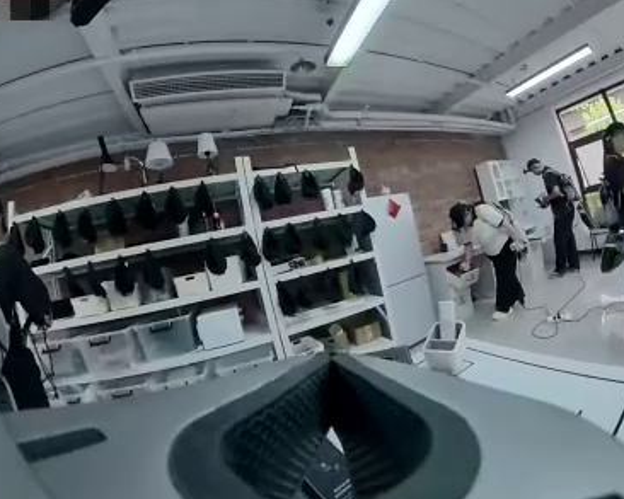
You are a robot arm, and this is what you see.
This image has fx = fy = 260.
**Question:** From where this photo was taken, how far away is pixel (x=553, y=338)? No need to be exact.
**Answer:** Its depth is about 186 cm.

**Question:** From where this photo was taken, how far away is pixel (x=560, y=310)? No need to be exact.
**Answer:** Its depth is about 221 cm.

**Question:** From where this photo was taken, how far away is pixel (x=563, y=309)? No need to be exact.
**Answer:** Its depth is about 220 cm.

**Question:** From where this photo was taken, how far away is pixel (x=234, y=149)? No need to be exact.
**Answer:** Its depth is about 285 cm.

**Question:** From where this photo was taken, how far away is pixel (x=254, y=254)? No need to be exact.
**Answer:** Its depth is about 199 cm.

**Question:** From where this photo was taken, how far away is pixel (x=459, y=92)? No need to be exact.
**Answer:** Its depth is about 307 cm.

